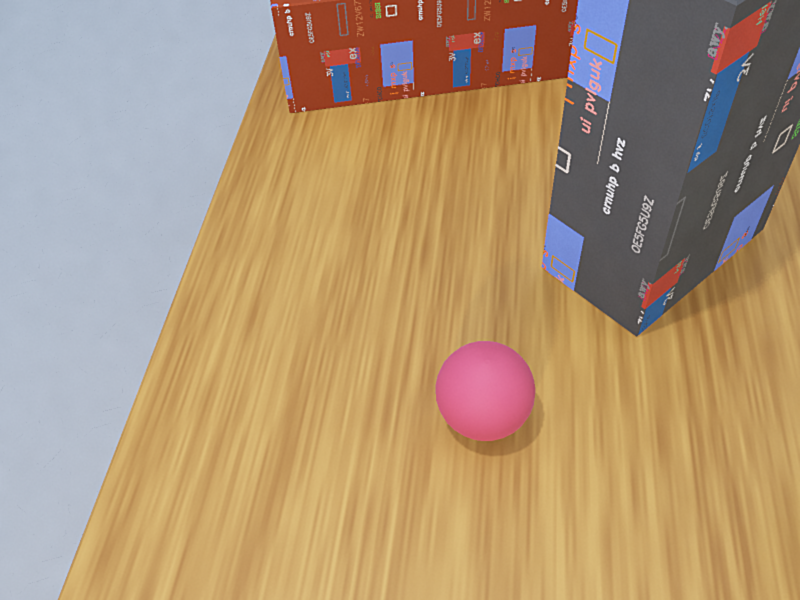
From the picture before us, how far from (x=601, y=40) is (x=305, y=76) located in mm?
215

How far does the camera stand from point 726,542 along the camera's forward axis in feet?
1.00

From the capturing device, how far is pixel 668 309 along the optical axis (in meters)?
0.38

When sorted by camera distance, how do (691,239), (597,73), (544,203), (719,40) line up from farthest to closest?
(544,203) → (691,239) → (597,73) → (719,40)

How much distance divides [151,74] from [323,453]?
149.1cm

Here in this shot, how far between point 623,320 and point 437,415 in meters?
0.10

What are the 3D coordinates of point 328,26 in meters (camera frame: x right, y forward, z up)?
(-0.038, 0.440, 0.146)

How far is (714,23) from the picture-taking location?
25.0 cm

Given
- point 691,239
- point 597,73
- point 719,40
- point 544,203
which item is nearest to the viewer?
point 719,40

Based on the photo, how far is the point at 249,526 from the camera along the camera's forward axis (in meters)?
0.32

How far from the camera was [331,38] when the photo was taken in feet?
1.46

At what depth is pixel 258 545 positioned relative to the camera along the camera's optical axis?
312 mm

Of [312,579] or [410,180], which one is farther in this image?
[410,180]

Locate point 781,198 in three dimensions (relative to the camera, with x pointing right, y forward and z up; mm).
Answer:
(195, 419, 52)

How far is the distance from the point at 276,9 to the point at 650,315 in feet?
0.80

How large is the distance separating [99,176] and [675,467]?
4.390 ft

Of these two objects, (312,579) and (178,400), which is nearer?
(312,579)

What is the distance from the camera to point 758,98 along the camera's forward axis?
11.68 inches

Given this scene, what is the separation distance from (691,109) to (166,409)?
0.787 ft

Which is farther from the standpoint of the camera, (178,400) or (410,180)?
(410,180)

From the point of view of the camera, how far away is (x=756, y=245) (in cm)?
39.9

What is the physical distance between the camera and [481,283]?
391 millimetres

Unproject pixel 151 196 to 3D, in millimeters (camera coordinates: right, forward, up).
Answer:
(-431, 1424, 180)
